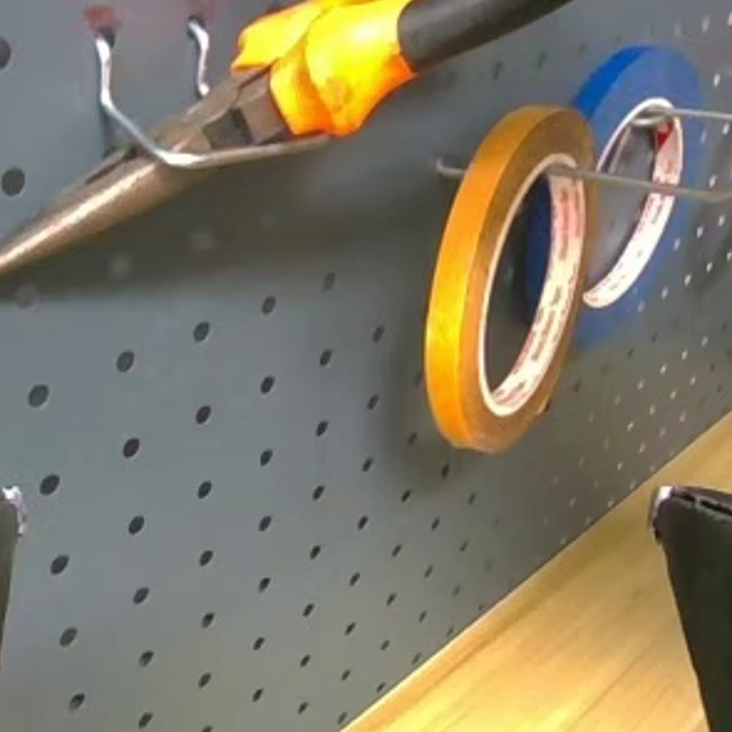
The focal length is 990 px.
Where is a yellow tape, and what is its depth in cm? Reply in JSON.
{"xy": [485, 418], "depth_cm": 29.5}
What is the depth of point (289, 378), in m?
0.28
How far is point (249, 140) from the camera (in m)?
0.20
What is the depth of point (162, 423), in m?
0.25
